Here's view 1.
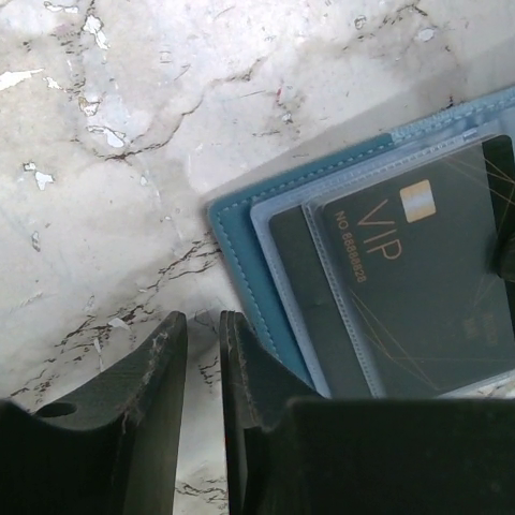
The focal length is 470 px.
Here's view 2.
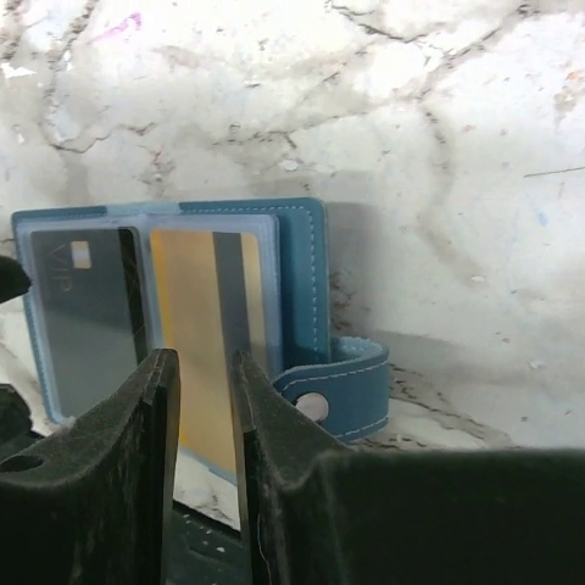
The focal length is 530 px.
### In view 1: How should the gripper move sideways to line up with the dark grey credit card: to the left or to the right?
right

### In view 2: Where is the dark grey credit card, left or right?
left

